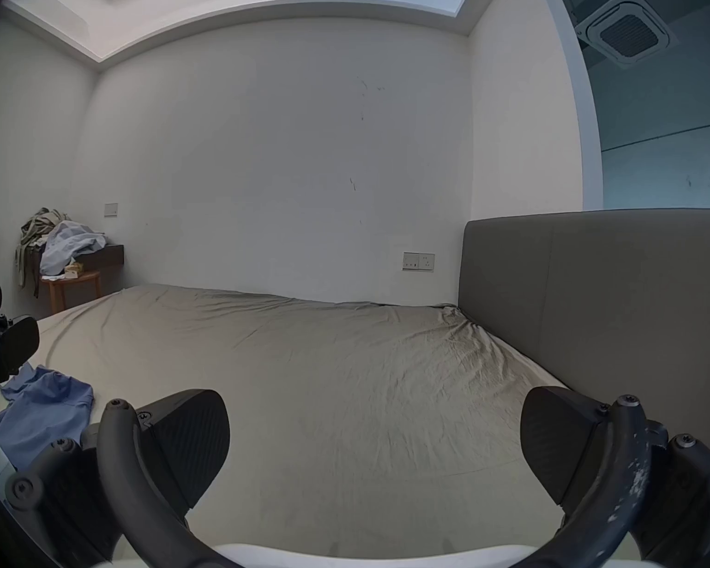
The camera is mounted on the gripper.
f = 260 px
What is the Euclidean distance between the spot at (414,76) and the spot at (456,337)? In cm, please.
Approximately 146.0 centimetres.
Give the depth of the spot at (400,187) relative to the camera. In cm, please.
Approximately 132.1 centimetres.
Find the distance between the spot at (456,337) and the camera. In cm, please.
Approximately 97.3 centimetres.
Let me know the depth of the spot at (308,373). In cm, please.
Approximately 69.3 centimetres.
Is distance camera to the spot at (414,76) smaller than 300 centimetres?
Yes.
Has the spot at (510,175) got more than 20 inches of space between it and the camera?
Yes.
